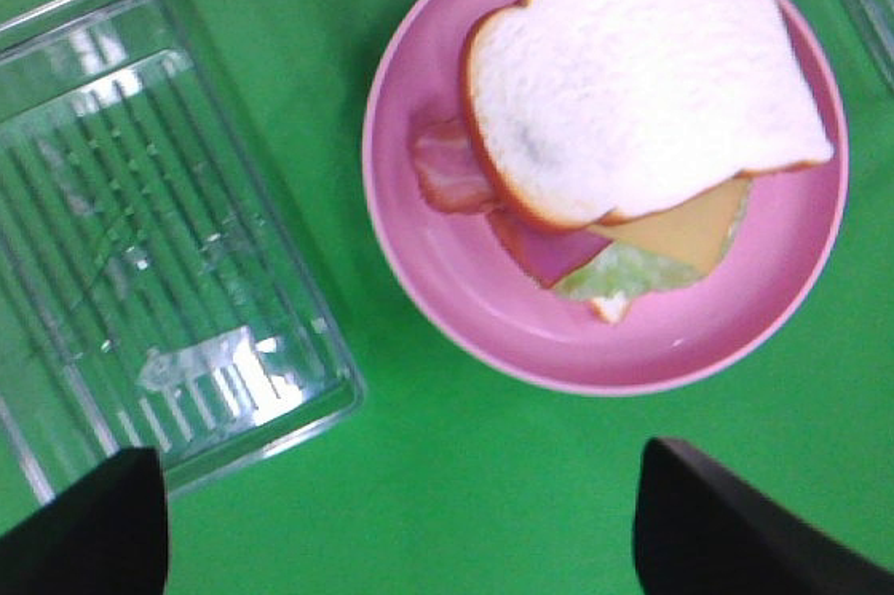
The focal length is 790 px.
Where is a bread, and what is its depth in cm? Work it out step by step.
Pixel: (637, 83)
Endpoints: (471, 135), (787, 38)
Size in the image = sqrt((787 - 471)^2 + (135 - 38)^2) = 331 px
Physical size ≈ 13.1 cm
Distance from the camera = focal length * physical size / size in the image = 790 * 13.1 / 331 = 31.3 cm
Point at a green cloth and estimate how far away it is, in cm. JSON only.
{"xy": [428, 557], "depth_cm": 36.5}
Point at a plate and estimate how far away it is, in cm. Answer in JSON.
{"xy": [680, 335], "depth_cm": 35.8}
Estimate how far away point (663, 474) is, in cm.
11.0
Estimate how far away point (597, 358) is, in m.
0.357
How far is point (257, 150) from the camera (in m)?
0.355
